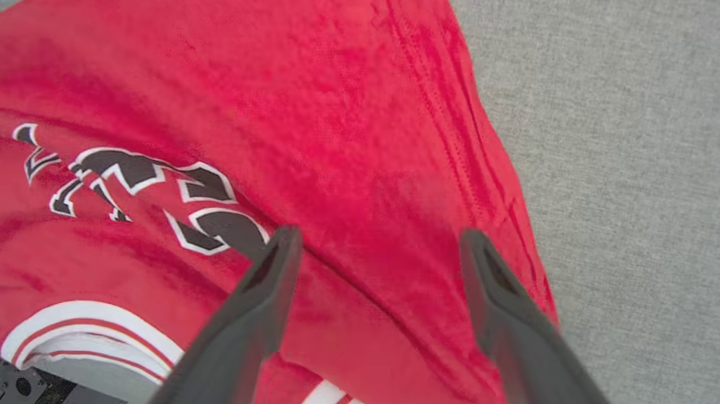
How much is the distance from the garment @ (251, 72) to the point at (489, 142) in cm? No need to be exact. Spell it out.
twelve centimetres
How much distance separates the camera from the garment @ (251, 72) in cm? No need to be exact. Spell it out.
nineteen centimetres
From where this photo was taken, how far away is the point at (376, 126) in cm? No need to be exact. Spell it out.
eighteen centimetres
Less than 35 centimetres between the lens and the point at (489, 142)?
yes
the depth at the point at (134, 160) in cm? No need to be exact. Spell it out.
eighteen centimetres
